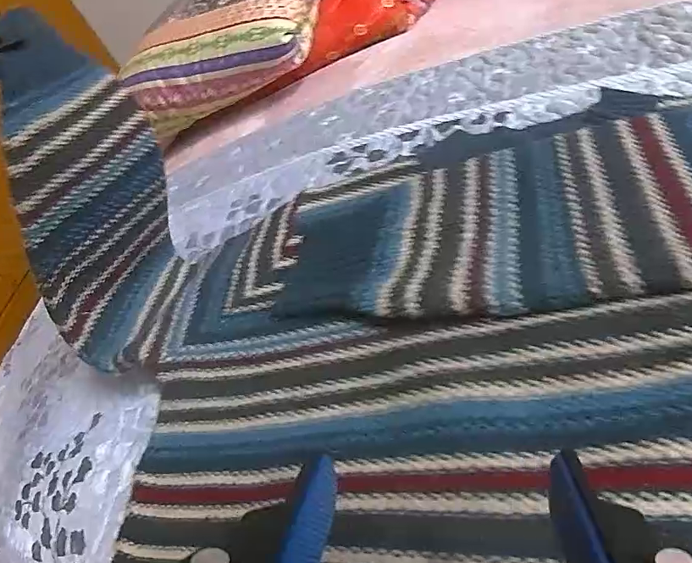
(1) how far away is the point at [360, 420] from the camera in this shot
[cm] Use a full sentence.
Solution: The point at [360, 420] sits 26.2 centimetres from the camera.
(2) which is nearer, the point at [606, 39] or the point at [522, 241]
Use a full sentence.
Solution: Of the point at [606, 39] and the point at [522, 241], the shallower in depth is the point at [522, 241].
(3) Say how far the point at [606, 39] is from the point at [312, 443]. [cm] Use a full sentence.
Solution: The distance of the point at [606, 39] from the point at [312, 443] is about 45.9 centimetres.
